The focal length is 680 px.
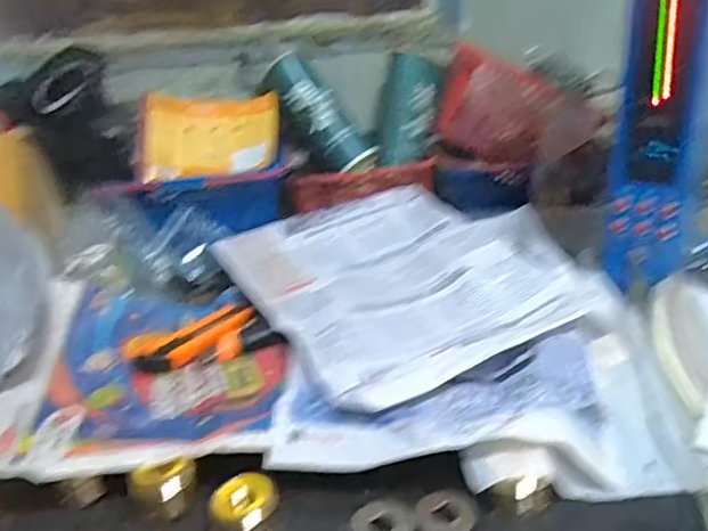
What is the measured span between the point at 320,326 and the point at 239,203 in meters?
0.30

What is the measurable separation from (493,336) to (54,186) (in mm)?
535

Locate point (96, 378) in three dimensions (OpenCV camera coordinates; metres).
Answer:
(-0.216, 0.095, 0.571)

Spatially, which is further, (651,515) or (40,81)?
(40,81)

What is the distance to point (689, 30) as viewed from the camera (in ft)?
1.82

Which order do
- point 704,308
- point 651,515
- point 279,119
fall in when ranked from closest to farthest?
1. point 651,515
2. point 704,308
3. point 279,119

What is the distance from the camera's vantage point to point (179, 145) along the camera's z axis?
864mm

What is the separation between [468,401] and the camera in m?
0.51

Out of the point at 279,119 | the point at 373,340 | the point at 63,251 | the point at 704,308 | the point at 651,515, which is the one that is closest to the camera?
the point at 651,515

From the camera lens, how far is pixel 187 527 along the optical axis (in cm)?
47.0

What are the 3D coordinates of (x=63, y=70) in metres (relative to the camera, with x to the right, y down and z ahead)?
(-0.337, -0.226, 0.787)

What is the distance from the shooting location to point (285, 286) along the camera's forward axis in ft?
2.12

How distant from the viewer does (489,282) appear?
639 mm

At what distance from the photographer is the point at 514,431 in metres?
0.46

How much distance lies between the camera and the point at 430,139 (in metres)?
0.90

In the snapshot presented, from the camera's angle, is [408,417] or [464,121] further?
[464,121]

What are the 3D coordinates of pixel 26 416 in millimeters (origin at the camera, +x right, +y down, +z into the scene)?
(-254, 117, 528)

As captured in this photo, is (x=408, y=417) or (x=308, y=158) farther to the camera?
(x=308, y=158)

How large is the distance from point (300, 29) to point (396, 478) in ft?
2.12

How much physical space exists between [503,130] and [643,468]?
499mm

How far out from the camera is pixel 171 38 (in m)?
0.90

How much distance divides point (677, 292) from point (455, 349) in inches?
9.94

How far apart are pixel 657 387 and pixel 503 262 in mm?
185
